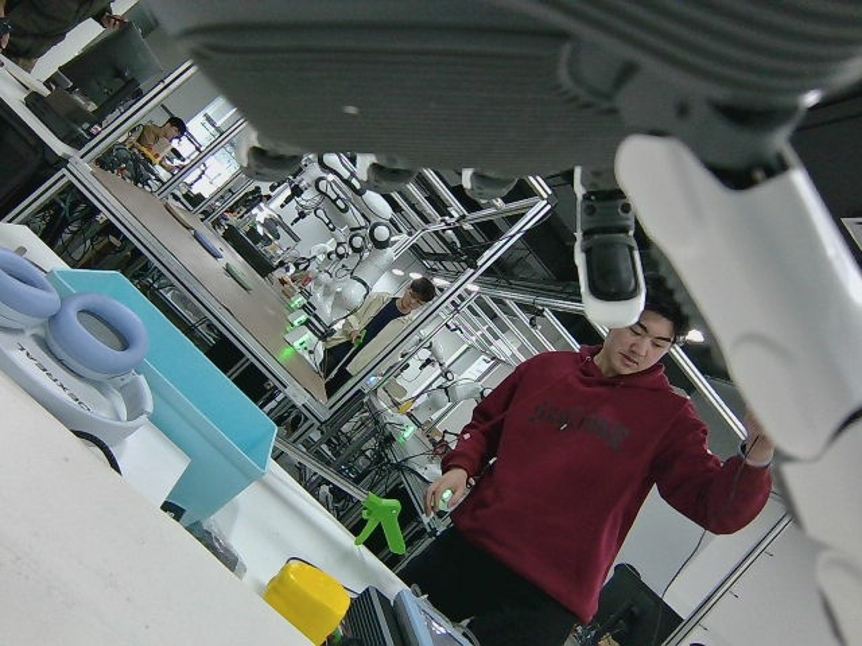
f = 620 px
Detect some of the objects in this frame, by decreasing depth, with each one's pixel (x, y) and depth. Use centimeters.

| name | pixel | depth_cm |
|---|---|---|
| green plastic clamp | [377, 512] | 117.3 |
| light blue plastic bin | [228, 442] | 69.4 |
| yellow plastic object | [307, 596] | 68.4 |
| blue headphones | [42, 333] | 60.0 |

